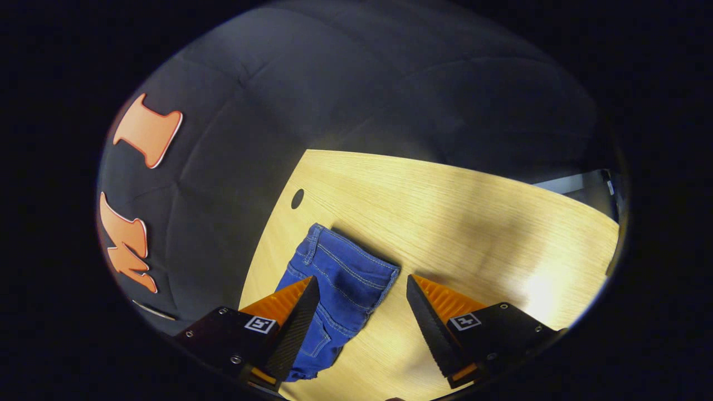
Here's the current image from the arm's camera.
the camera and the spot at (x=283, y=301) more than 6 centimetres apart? yes
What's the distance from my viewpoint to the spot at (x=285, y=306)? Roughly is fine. The distance between the lens and the spot at (x=285, y=306) is 4 inches.
